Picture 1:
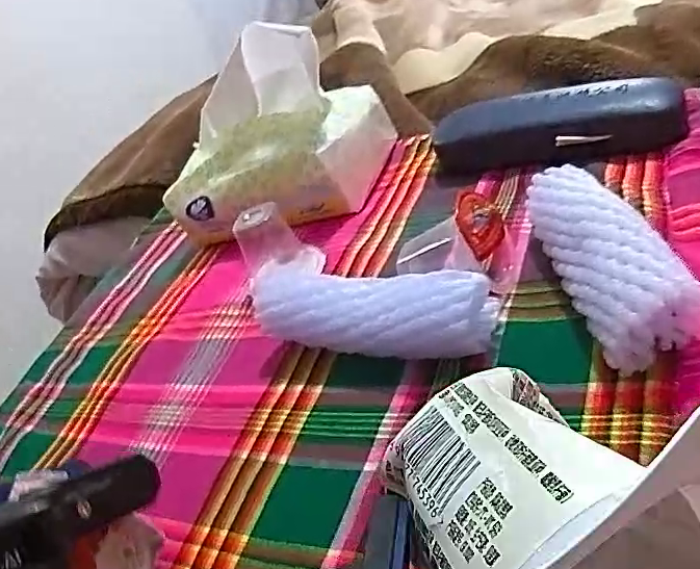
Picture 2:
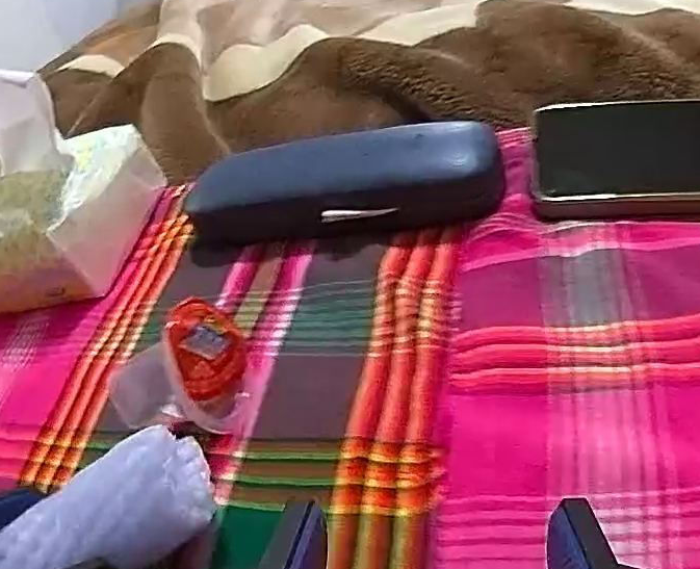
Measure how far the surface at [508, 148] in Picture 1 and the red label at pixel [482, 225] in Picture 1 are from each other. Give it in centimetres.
10.3 cm
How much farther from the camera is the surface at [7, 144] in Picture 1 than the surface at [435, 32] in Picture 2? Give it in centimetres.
84.7 cm
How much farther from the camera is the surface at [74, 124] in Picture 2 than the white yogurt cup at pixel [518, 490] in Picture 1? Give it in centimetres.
47.5 cm
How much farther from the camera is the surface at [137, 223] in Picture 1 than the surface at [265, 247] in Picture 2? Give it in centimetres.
41.3 cm
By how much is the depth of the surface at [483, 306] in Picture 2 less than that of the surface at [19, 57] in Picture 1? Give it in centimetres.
112.5 cm
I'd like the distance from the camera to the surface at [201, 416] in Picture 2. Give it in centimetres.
20.8 cm
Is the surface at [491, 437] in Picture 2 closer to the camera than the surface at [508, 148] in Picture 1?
Yes
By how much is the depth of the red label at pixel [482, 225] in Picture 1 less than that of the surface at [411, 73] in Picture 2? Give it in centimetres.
16.4 cm
